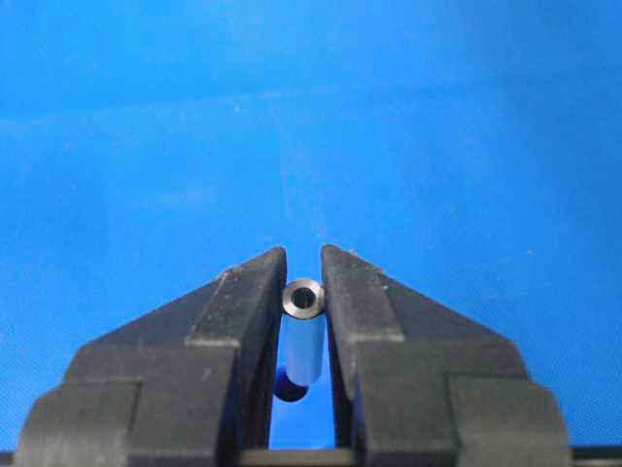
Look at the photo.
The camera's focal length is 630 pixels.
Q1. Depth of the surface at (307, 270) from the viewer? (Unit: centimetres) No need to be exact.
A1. approx. 29 centimetres

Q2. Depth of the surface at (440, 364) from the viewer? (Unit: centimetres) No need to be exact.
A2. approx. 9 centimetres

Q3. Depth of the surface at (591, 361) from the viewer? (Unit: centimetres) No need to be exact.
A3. approx. 27 centimetres

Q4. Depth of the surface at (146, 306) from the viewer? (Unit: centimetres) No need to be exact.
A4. approx. 28 centimetres

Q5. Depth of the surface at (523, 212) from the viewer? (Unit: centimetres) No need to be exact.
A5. approx. 31 centimetres

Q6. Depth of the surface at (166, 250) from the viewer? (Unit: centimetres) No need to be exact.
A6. approx. 30 centimetres

